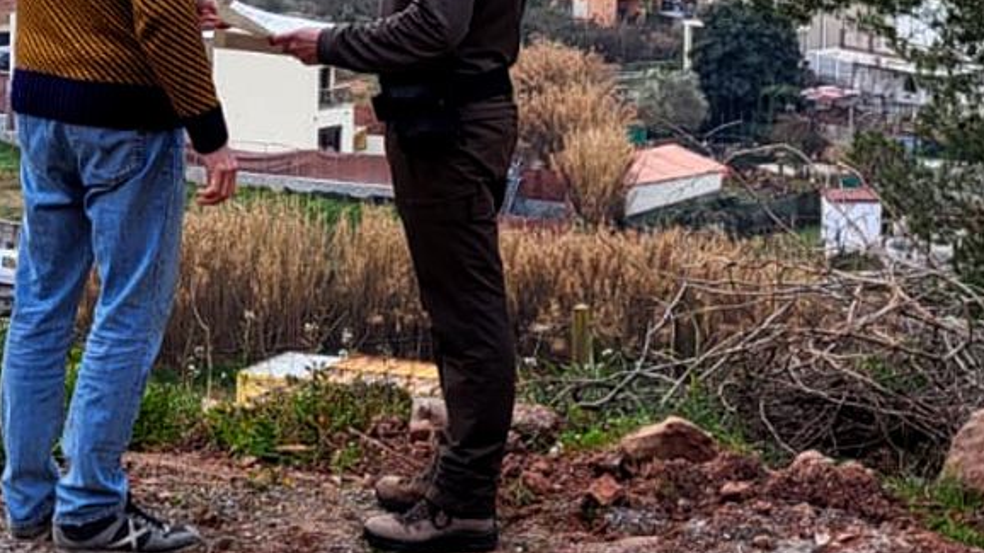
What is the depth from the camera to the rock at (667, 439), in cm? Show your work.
Opposite edges: (616, 446), (717, 444)
Physical span across the line of sight ≈ 21.0 cm
Span in pixels = √((717 − 616)² + (446 − 444)²) = 101 px
Focal length ≈ 2080 px
Depth = focal length × physical span / span in pixels = 2080 × 21.0 / 101 = 432.5 cm
